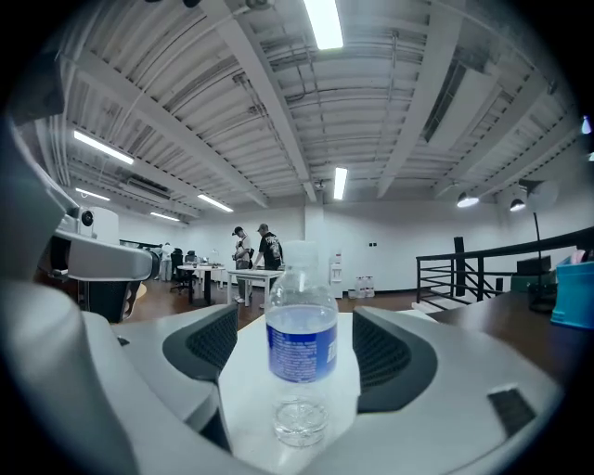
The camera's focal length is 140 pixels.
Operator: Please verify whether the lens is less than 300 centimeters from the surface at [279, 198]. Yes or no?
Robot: No.
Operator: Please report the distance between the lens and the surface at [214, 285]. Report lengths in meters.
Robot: 3.990 meters.
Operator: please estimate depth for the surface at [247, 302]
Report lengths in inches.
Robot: 98.3 inches.
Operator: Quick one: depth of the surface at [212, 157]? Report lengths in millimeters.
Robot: 2154 millimeters.
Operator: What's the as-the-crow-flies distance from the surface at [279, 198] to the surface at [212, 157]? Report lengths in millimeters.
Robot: 2373 millimeters.
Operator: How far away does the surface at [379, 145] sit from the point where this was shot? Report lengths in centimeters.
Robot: 202.6 centimeters.
